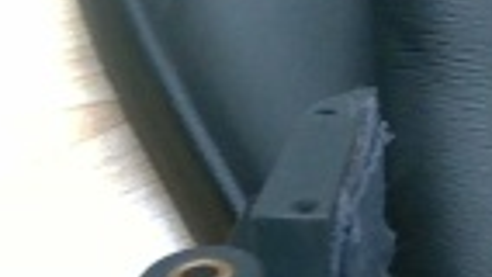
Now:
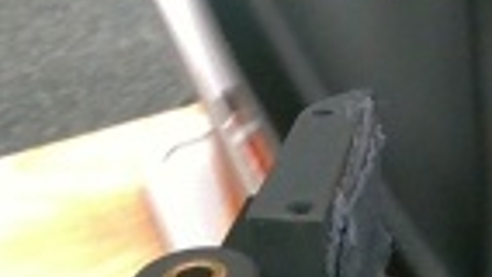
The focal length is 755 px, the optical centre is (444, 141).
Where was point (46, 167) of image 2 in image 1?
out of view
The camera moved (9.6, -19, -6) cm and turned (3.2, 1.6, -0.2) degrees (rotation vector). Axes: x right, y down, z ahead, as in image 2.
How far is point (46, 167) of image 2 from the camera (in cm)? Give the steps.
Same point in image 1: out of view, so can't triangulate
Estimated depth ~ 32.2 cm
